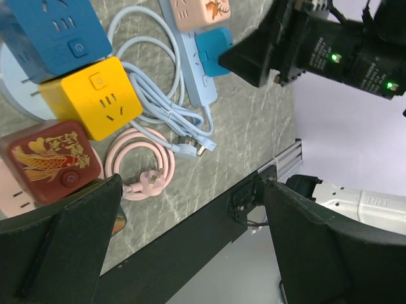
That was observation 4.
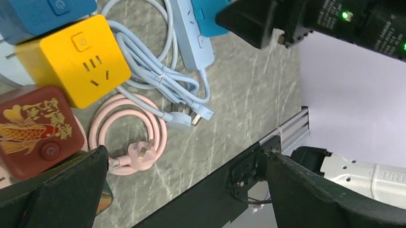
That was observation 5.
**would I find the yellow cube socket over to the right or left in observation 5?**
left

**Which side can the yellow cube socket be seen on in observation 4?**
left

